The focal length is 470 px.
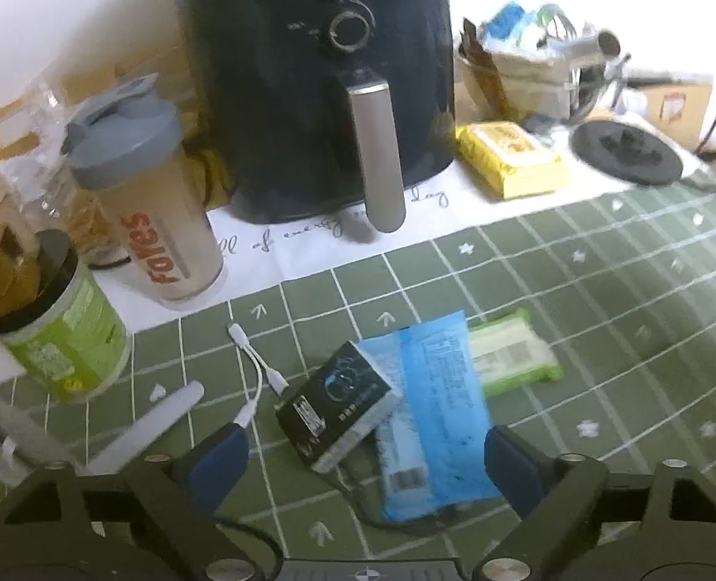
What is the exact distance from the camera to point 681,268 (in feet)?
1.226

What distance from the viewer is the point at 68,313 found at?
294mm

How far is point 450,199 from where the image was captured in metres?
0.467

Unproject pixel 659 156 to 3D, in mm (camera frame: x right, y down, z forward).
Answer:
(377, -177, 483)

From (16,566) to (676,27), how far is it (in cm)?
123.3

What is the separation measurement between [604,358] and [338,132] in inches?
11.33

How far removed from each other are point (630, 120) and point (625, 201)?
217 mm

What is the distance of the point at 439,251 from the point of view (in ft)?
1.369

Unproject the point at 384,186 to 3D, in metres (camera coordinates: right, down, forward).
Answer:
(0.021, -0.085, 0.373)

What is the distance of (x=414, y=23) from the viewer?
349 mm

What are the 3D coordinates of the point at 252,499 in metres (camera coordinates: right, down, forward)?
(-0.070, 0.136, 0.278)

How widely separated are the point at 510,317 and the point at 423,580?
298 millimetres

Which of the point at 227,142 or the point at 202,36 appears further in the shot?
the point at 227,142

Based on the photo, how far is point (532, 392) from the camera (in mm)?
310

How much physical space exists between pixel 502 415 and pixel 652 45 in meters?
0.976

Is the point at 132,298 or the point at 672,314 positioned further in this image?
the point at 132,298

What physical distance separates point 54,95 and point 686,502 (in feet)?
2.283

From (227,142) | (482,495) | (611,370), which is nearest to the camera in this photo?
(482,495)

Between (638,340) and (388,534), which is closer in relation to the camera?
(388,534)

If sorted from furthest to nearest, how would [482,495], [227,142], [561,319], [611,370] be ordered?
[227,142], [561,319], [611,370], [482,495]

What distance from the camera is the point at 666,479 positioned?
0.240 ft

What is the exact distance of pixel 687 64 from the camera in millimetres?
828

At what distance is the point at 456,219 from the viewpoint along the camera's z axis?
44.5 centimetres
